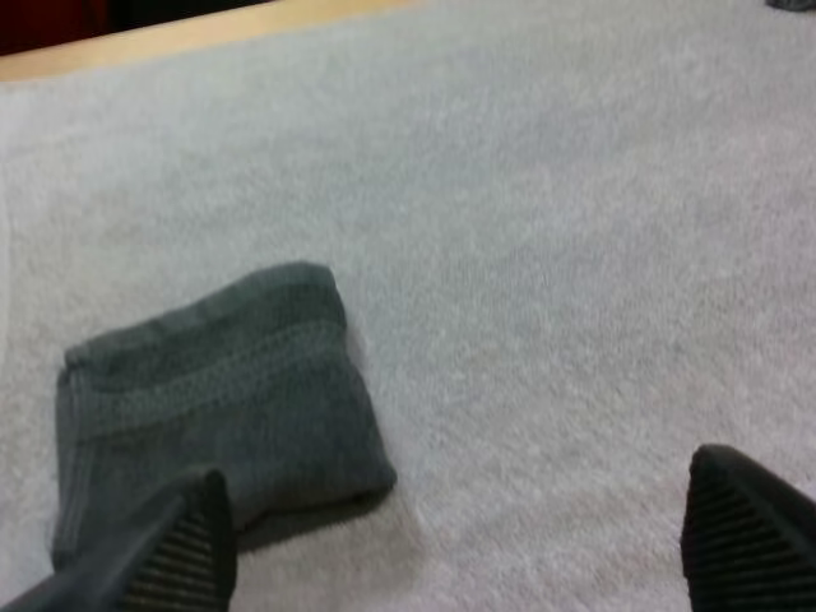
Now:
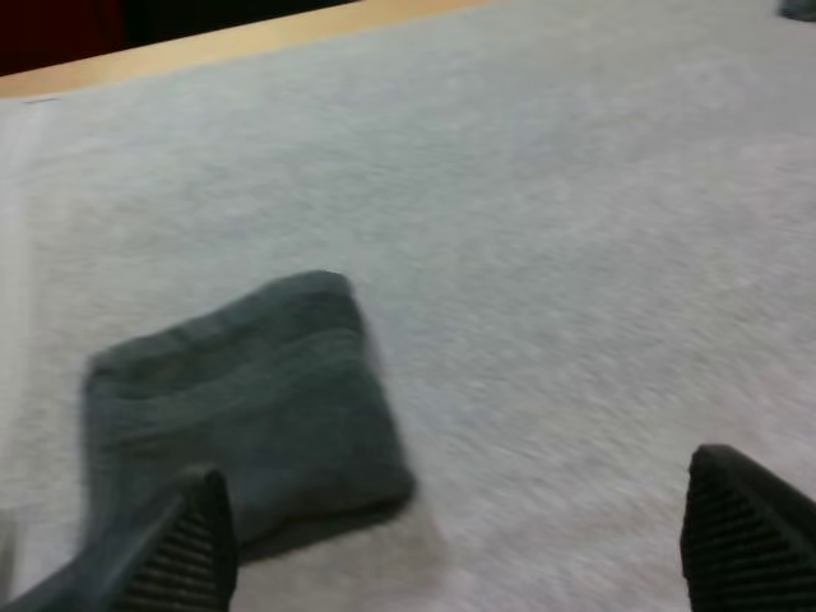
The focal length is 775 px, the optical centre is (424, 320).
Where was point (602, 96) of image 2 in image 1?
[587, 85]
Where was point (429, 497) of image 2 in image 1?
[408, 490]
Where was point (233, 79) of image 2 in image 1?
[216, 67]
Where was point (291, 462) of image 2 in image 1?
[269, 455]
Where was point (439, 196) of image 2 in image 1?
[422, 187]
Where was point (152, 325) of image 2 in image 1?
[132, 316]
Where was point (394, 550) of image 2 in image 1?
[373, 542]
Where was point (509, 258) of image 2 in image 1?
[491, 249]
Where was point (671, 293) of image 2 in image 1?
[652, 285]
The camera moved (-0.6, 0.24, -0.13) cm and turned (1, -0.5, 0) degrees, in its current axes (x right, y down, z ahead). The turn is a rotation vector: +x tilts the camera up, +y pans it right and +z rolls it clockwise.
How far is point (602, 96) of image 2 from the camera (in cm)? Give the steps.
In image 1: (587, 85)
Lens distortion: small
With the camera's turn undone = (587, 85) rotated by (-1, 0.5, 0) degrees = (593, 99)
Parallax in x = 593 − 602 = -9 px, too small to triangulate
Depth ≈ 52.3 cm
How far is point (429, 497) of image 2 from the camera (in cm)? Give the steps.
In image 1: (408, 490)
Lens distortion: small
With the camera's turn undone = (408, 490) rotated by (-1, 0.5, 0) degrees = (415, 504)
Parallax in x = 415 − 429 = -14 px
Pixels from centre = 415 − 424 = -9 px
Depth = (focal length × move right − pixels from centre × move ahead) / parallax = (775 × (-0.6) − (-9) × (-0.13)) / (-14) = (-465 − 1.17) / (-14) = -466.17 / (-14) = 33.3 cm
